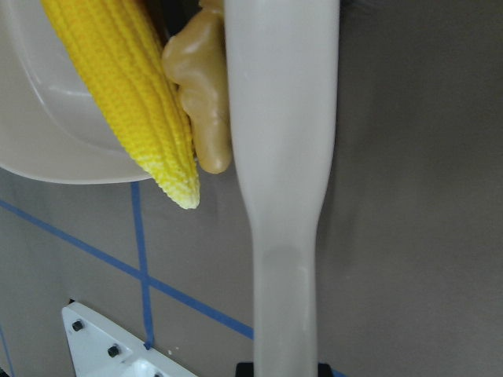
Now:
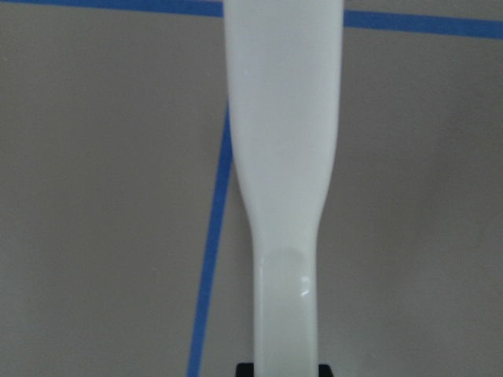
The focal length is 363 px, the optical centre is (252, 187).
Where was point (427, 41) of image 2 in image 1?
out of view
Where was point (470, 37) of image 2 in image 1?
out of view
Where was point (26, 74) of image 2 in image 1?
out of view
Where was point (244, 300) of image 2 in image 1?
out of view
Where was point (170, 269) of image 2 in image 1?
out of view
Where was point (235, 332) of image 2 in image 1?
out of view
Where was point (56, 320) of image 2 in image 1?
out of view
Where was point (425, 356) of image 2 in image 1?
out of view
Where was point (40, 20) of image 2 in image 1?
out of view
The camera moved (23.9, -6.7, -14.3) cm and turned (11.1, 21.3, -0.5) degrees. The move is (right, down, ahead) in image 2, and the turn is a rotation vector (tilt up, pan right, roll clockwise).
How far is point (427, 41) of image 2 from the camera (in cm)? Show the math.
Same point in image 1: out of view, so can't triangulate
Depth by eye ≈ 22.2 cm
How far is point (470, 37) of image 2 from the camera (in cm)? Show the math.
Same point in image 1: out of view, so can't triangulate
Depth by eye ≈ 21.7 cm
